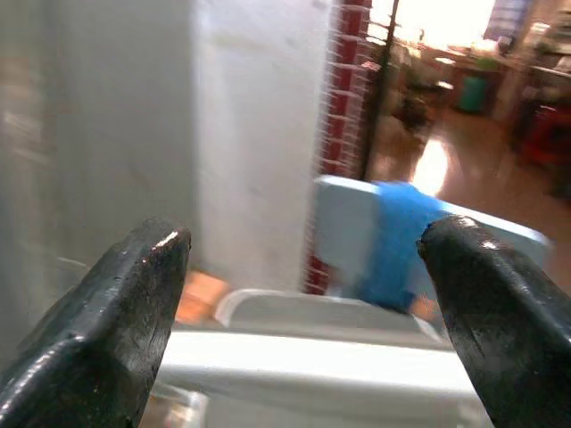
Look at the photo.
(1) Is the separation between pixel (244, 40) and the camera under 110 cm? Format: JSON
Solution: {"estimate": true}
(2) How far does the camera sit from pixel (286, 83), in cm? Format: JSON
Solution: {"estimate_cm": 85}
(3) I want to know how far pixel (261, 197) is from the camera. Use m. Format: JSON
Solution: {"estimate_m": 1.00}
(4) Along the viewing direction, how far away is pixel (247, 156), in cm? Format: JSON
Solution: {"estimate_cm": 96}
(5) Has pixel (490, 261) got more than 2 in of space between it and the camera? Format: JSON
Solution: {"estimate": true}
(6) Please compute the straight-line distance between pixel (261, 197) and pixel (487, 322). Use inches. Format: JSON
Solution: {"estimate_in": 37}
